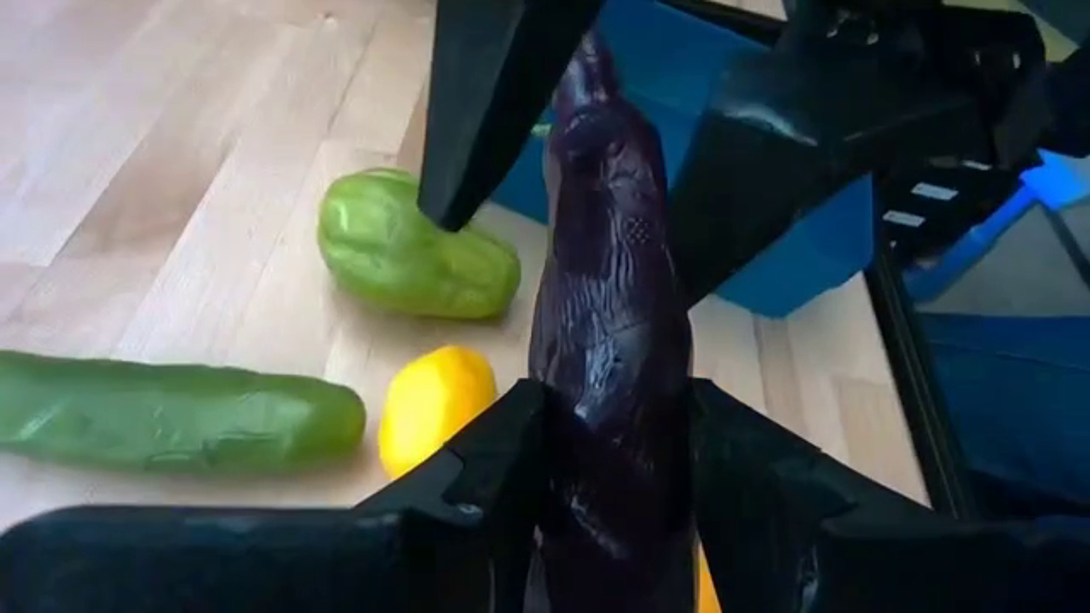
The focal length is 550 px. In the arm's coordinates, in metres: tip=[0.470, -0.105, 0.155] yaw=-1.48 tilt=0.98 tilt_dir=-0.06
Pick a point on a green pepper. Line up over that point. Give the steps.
Green pepper: pixel (409, 247)
Where the gripper would land: (601, 408)
Gap right in the picture ≈ -0.054 m
Gap up in the picture ≈ 0.125 m
Picture right, in the arm's axes = (cos(yaw), sin(yaw)) = (cos(-1.48), sin(-1.48)) = (0.091, -0.996)
Picture up, in the arm's axes = (-sin(yaw), cos(yaw)) = (0.996, 0.091)
Move = gap right × picture right + gap up × picture up = -0.054 × (0.091, -0.996) + 0.125 × (0.996, 0.091) = (0.120, 0.065) m
Goal = tip + move = (0.470, -0.105) + (0.120, 0.065) = (0.590, -0.040) m
Length of the move = √(0.120² + 0.065²) = 0.136 m
Lined up already (within 0.02 m)? 0.136 ≥ 0.02, so no
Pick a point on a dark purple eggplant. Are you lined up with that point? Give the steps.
Dark purple eggplant: pixel (607, 292)
Where the gripper would land: (601, 408)
Gap right in the picture ≈ -0.005 m
Gap up in the picture ≈ 0.012 m
Picture right, in the arm's axes = (cos(yaw), sin(yaw)) = (cos(-1.48), sin(-1.48)) = (0.091, -0.996)
Picture up, in the arm's axes = (-sin(yaw), cos(yaw)) = (0.996, 0.091)
Move = gap right × picture right + gap up × picture up = -0.005 × (0.091, -0.996) + 0.012 × (0.996, 0.091) = (0.011, 0.006) m
Goal = tip + move = (0.470, -0.105) + (0.011, 0.006) = (0.481, -0.099) m
Length of the move = √(0.011² + 0.006²) = 0.013 m
Lined up (within 0.02 m)? 0.013 < 0.02, so yes
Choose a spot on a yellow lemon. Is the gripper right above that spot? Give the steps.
Yellow lemon: pixel (433, 401)
Where the gripper would land: (601, 408)
Gap right in the picture ≈ -0.033 m
Gap up in the picture ≈ 0.052 m
Picture right, in the arm's axes = (cos(yaw), sin(yaw)) = (cos(-1.48), sin(-1.48)) = (0.091, -0.996)
Picture up, in the arm's axes = (-sin(yaw), cos(yaw)) = (0.996, 0.091)
Move = gap right × picture right + gap up × picture up = -0.033 × (0.091, -0.996) + 0.052 × (0.996, 0.091) = (0.049, 0.038) m
Goal = tip + move = (0.470, -0.105) + (0.049, 0.038) = (0.519, -0.067) m
Length of the move = √(0.049² + 0.038²) = 0.062 m
Lined up (within 0.02 m)? 0.062 ≥ 0.02, so no
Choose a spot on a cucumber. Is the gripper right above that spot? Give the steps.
Cucumber: pixel (171, 409)
Where the gripper would land: (601, 408)
Gap right in the picture ≈ -0.131 m
Gap up in the picture ≈ 0.043 m
Picture right, in the arm's axes = (cos(yaw), sin(yaw)) = (cos(-1.48), sin(-1.48)) = (0.091, -0.996)
Picture up, in the arm's axes = (-sin(yaw), cos(yaw)) = (0.996, 0.091)
Move = gap right × picture right + gap up × picture up = -0.131 × (0.091, -0.996) + 0.043 × (0.996, 0.091) = (0.031, 0.134) m
Goal = tip + move = (0.470, -0.105) + (0.031, 0.134) = (0.501, 0.029) m
Length of the move = √(0.031² + 0.134²) = 0.138 m
Lined up (within 0.02 m)? 0.138 ≥ 0.02, so no
